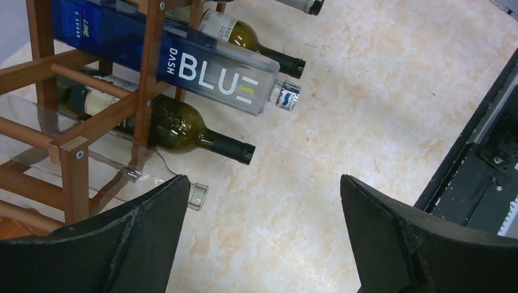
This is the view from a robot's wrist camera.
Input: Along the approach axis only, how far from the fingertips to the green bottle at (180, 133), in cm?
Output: Around 15.8 cm forward.
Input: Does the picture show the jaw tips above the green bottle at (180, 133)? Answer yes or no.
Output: No.
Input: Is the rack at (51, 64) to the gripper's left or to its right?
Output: Left for the rack at (51, 64).
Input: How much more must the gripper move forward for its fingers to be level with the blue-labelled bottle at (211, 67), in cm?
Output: Looks like 18.0 cm.
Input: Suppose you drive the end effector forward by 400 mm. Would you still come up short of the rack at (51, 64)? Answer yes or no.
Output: no
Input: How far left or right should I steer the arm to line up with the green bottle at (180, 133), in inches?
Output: Just about 4.4 in left.
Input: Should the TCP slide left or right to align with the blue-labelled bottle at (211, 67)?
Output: For the blue-labelled bottle at (211, 67), it's left.
